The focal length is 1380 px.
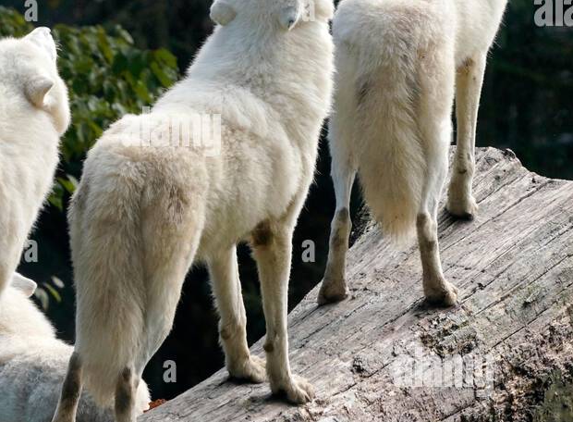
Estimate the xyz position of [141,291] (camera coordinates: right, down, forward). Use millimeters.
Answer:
(-551, 306, 5252)

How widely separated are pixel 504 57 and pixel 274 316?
34.6 feet

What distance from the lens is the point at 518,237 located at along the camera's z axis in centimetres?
716

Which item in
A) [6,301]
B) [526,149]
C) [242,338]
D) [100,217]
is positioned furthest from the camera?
[526,149]

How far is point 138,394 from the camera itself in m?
5.78

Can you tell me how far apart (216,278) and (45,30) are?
1307 millimetres

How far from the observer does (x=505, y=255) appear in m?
7.01

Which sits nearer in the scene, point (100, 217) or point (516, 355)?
point (100, 217)

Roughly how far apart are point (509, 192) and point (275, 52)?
2.29 meters

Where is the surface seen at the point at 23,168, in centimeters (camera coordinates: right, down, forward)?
(-101, -16, 527)

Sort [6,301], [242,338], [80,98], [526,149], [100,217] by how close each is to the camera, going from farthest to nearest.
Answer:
[526,149], [80,98], [6,301], [242,338], [100,217]

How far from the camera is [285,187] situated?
578 cm

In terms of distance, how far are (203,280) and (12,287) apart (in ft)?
29.7

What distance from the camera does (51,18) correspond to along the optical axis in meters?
20.4

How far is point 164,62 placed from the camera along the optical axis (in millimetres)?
10092

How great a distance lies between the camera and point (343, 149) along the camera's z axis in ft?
21.3

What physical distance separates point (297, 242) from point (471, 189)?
26.2ft

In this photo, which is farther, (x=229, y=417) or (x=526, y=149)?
(x=526, y=149)

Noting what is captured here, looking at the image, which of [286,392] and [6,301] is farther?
[6,301]

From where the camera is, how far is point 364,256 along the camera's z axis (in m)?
7.46

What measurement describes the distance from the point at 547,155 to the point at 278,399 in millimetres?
10239

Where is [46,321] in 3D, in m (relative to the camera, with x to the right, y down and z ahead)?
(-1.33, 0.61, 7.58)

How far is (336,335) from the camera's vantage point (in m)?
6.54
